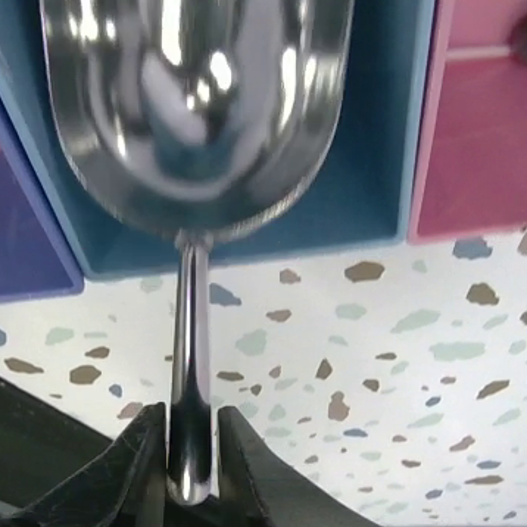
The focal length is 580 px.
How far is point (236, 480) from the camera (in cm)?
9.5
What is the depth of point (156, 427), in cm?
12.1
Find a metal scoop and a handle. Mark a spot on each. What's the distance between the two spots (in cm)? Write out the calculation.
Metal scoop: pixel (195, 92), depth ≈ 10.2 cm
Handle: pixel (192, 420), depth ≈ 12.4 cm
Gap across the image ≈ 6.1 cm
Depth gap = 12.4 - 10.2 = 2.2 cm
Distance = sqrt(gap across the image^2 + depth gap^2) = sqrt(6.1^2 + 2.2^2) = 6.5 cm
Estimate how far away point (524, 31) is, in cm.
15.3
